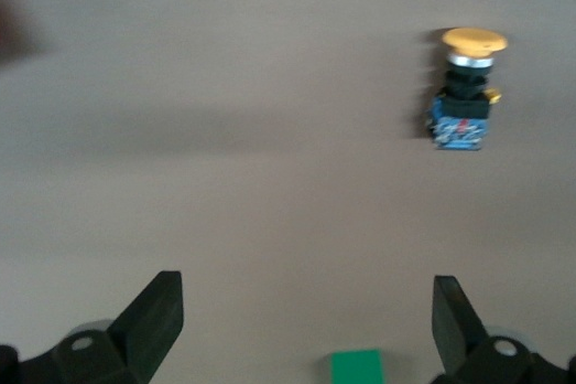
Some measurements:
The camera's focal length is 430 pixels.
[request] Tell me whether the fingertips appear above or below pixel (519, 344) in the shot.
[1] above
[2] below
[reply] 1
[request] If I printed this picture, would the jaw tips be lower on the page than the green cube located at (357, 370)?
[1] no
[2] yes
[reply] 1
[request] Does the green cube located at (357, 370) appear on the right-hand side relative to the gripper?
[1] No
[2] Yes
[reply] 2
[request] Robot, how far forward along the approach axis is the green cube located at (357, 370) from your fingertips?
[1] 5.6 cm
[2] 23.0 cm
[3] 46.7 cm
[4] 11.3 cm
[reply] 2
